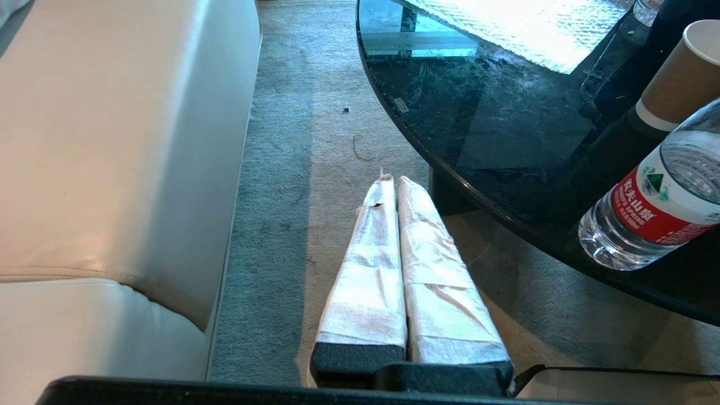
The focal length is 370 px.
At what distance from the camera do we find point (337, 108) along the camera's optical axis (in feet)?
3.50

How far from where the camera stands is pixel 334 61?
1183 mm

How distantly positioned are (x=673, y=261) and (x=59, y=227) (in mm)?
609

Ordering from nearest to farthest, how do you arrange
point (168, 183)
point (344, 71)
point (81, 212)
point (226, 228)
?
point (81, 212), point (168, 183), point (226, 228), point (344, 71)

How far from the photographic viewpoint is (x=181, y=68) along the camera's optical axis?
502 millimetres

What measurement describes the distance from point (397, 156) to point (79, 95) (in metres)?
0.69

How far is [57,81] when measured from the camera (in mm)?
466

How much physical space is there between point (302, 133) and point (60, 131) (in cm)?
63.4

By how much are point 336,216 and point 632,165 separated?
600mm

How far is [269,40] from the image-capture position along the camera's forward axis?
124.5 centimetres

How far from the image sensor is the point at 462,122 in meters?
0.44

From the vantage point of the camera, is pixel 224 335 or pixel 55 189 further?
pixel 224 335

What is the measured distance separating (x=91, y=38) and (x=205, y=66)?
0.15 m

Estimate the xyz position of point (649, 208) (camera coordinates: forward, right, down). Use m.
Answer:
(0.264, 0.212, -0.001)

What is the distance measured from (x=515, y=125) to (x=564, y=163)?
7.2cm

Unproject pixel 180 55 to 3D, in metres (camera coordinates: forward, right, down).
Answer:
(0.510, -0.250, -0.217)

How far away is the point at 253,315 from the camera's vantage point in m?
0.76

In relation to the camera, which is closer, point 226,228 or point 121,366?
point 121,366

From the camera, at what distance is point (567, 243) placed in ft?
1.15

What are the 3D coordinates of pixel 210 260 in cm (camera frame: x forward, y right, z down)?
(54.0, -22.0, 7.4)

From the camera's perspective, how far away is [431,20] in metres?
0.54

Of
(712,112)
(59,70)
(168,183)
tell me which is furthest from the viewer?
(59,70)

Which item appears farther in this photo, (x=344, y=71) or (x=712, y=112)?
(x=344, y=71)
